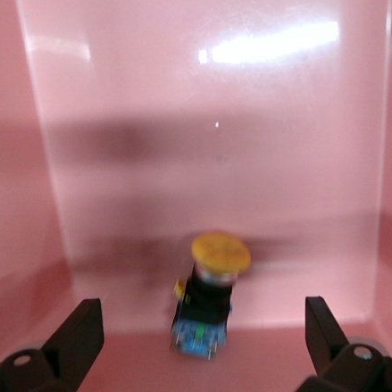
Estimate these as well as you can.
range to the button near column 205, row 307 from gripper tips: 6.2 centimetres.
